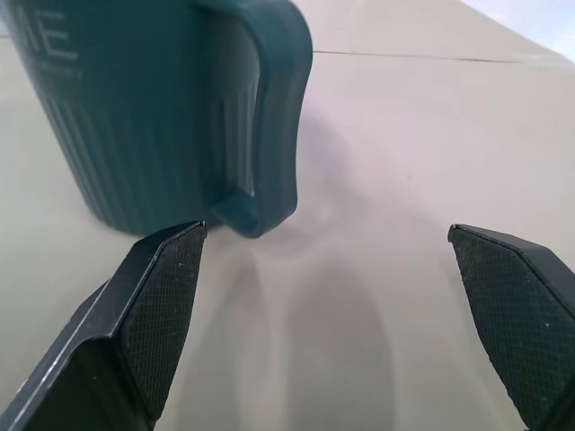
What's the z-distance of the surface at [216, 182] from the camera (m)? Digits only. 0.128
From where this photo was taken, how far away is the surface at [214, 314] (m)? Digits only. 0.117
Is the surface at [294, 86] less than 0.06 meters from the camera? no
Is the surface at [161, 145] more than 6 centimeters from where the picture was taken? yes
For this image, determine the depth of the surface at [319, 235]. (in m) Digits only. 0.144
